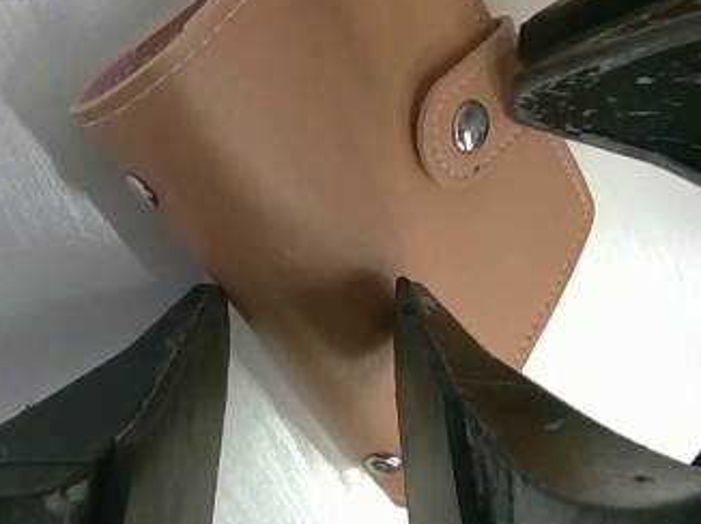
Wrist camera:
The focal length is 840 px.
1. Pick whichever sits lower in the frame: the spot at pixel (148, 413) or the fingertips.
In the frame, the spot at pixel (148, 413) appears lower than the fingertips.
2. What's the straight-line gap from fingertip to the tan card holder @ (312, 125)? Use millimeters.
That's about 33 mm.
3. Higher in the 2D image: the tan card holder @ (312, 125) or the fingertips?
In the 2D image, the tan card holder @ (312, 125) appears higher than the fingertips.
